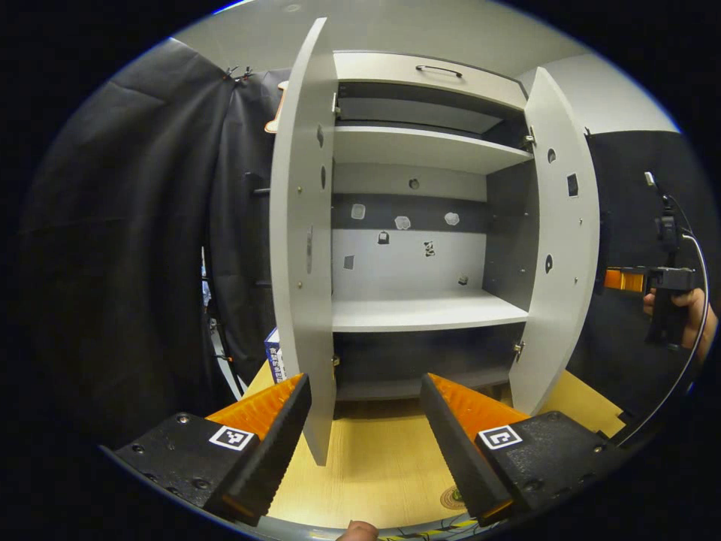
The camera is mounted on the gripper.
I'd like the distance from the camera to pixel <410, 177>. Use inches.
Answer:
approximately 25.8 inches
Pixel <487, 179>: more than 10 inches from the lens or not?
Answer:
yes
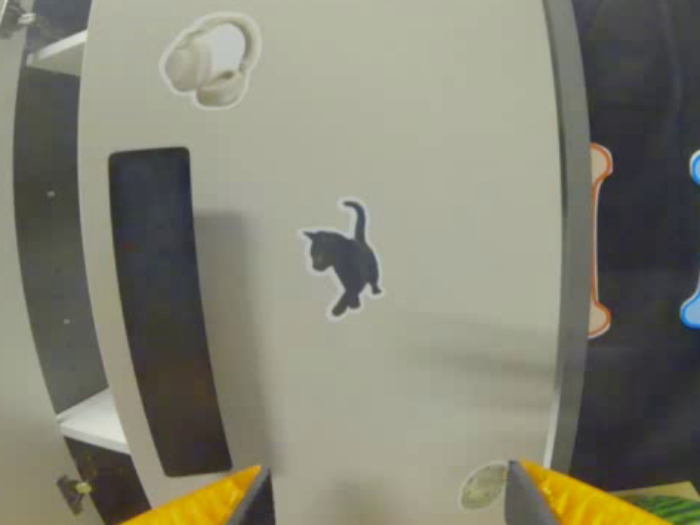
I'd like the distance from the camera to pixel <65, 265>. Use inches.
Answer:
approximately 18.1 inches
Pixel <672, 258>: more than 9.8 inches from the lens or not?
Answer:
yes
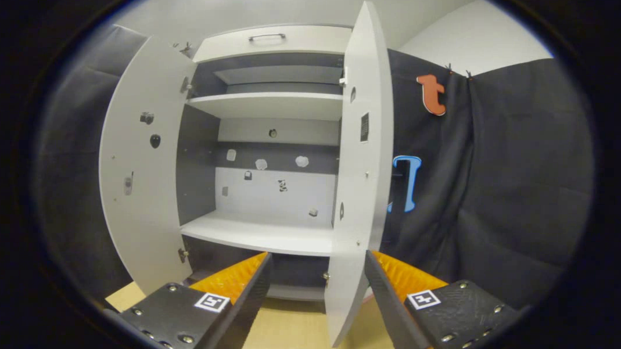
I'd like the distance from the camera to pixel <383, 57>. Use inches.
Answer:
approximately 6.6 inches
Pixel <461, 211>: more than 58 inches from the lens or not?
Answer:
no
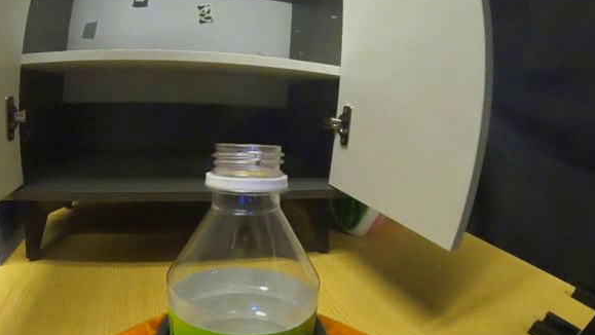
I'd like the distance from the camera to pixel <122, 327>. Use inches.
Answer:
approximately 10.9 inches
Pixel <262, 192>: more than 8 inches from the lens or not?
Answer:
no
